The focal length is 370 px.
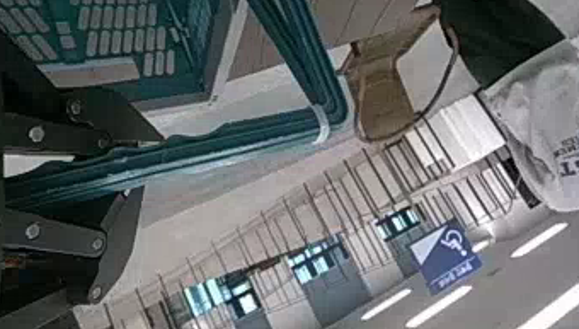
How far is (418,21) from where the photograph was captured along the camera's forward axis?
151.7cm

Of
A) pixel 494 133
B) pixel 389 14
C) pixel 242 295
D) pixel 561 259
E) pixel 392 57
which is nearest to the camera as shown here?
pixel 389 14

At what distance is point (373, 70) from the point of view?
5.994 ft

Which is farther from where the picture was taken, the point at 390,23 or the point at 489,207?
the point at 489,207

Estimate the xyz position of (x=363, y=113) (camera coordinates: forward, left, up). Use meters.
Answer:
(1.787, -0.363, 0.250)

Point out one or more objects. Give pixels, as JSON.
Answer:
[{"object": "handle", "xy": [240, 135]}]

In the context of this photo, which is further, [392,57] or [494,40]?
[392,57]

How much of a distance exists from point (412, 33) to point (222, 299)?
21.095 ft

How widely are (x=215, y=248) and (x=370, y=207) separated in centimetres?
222.5

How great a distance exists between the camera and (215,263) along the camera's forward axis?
16.728 feet

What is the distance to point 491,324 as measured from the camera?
3.686 m

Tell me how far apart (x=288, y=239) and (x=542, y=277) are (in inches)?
123.49

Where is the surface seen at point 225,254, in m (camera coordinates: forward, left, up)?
(5.100, 0.861, -1.232)

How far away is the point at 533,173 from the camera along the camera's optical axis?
1.520 metres

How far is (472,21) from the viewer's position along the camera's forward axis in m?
1.580

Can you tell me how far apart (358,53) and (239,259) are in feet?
13.617

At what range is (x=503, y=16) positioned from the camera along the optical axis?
1.549 m

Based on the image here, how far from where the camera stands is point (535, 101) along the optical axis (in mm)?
1440
